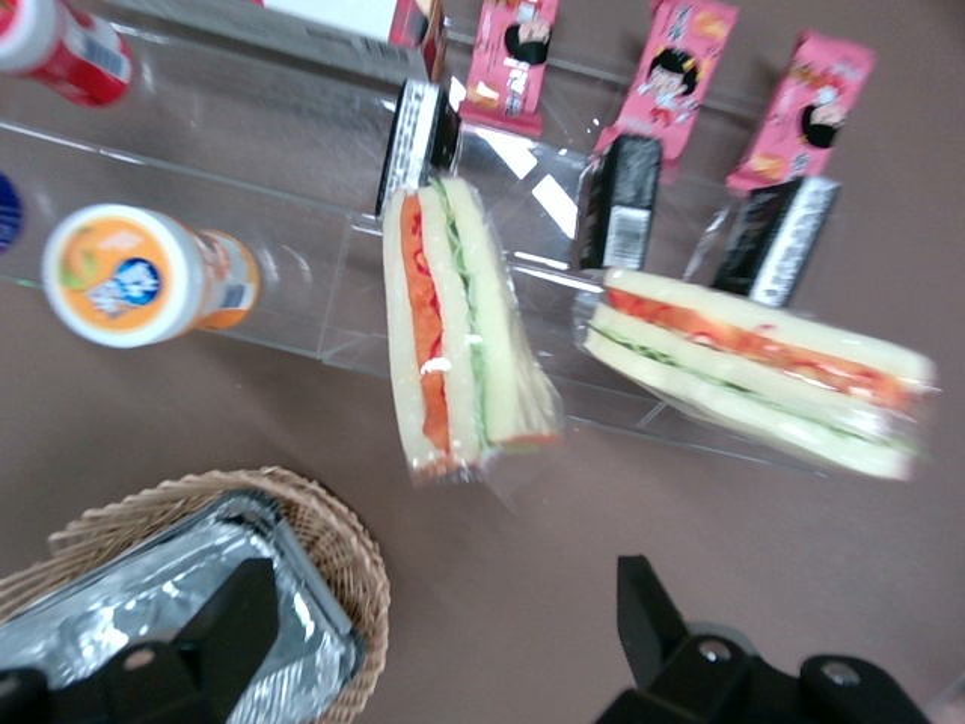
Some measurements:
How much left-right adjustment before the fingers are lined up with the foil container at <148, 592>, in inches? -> Left 9.3 inches
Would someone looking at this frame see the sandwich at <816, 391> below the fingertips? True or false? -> False
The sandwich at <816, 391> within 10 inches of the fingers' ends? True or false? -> True
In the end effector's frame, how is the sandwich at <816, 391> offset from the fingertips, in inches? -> Right 5.4 inches; up 1.3 inches; forward 3.0 inches
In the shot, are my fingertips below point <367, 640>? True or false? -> False
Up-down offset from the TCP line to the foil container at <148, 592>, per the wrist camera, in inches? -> Down 5.6 inches
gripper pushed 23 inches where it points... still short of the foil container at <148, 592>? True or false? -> False
